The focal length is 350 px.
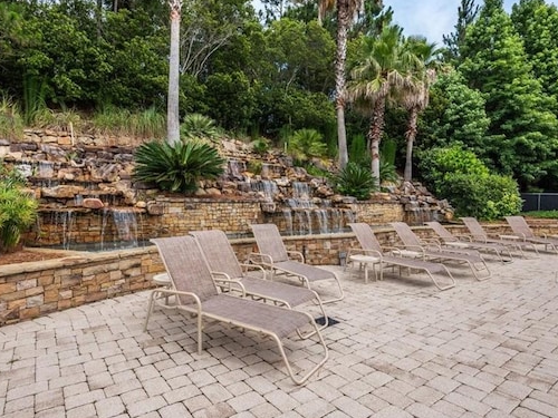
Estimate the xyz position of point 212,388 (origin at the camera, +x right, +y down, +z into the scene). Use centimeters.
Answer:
(-47, 128, 249)

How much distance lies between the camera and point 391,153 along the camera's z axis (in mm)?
18323

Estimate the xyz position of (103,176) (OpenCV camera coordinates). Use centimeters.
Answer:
(-449, -82, 887)

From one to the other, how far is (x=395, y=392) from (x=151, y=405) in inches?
65.6

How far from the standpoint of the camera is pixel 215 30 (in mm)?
15480

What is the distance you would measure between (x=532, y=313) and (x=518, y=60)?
17548 millimetres

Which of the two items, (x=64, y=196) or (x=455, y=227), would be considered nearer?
(x=64, y=196)

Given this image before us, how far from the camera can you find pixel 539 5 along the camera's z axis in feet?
60.6

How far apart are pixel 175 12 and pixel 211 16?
18.2ft

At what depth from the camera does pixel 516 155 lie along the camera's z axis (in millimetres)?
17485

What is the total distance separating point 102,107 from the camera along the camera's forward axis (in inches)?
518

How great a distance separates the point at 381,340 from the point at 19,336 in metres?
3.45

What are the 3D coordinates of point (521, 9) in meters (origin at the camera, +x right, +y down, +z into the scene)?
(12.81, -10.55, 18.82)

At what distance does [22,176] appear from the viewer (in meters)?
7.15

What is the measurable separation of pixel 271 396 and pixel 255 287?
1.45 m

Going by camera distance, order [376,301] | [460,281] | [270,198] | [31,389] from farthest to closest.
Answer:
[270,198]
[460,281]
[376,301]
[31,389]

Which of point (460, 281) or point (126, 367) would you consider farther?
point (460, 281)

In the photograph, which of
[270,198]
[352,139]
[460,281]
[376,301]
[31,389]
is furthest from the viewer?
[352,139]

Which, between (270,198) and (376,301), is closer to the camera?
(376,301)

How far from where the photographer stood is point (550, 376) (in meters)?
2.79

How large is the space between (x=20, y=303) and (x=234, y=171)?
8.81 metres

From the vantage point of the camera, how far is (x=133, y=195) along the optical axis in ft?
25.2

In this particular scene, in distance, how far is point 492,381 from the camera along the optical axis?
106 inches
